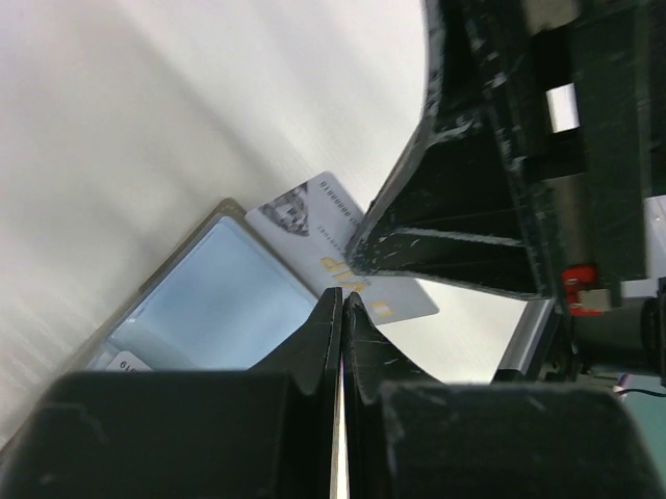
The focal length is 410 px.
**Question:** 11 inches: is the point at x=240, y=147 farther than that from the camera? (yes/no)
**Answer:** no

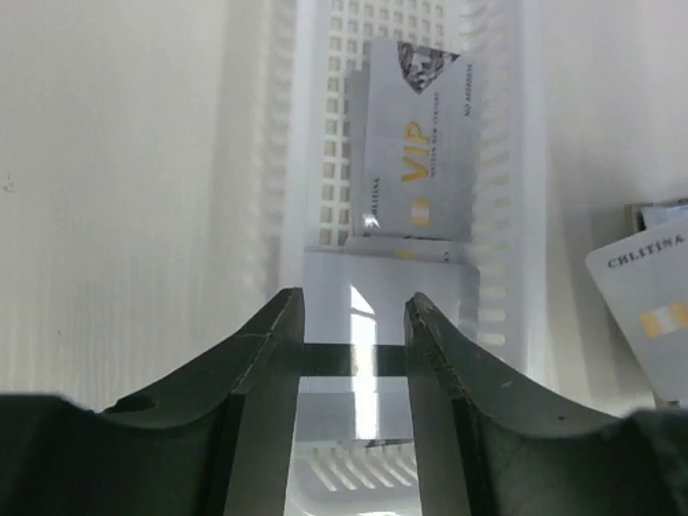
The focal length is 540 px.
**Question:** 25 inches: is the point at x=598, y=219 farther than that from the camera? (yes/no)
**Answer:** no

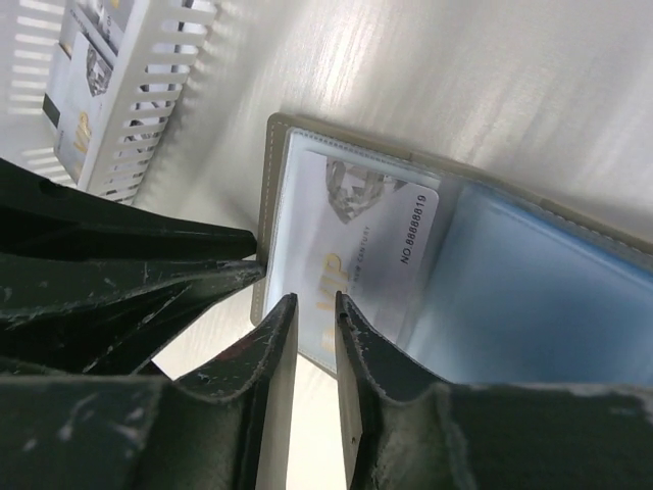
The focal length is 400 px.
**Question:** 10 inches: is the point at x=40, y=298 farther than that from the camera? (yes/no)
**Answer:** no

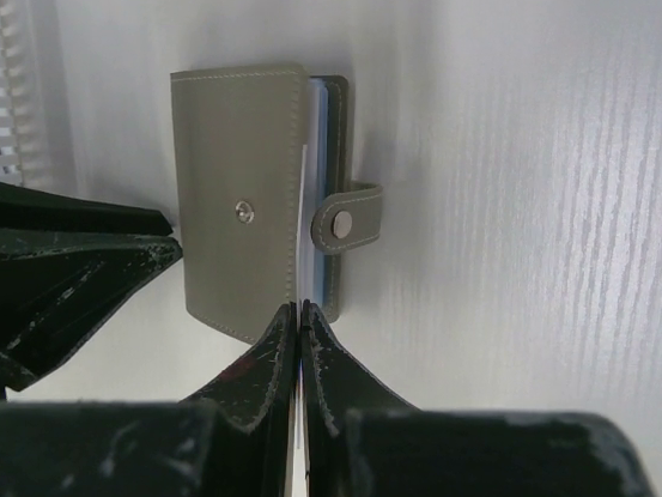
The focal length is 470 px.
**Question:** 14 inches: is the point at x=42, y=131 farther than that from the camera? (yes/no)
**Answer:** no

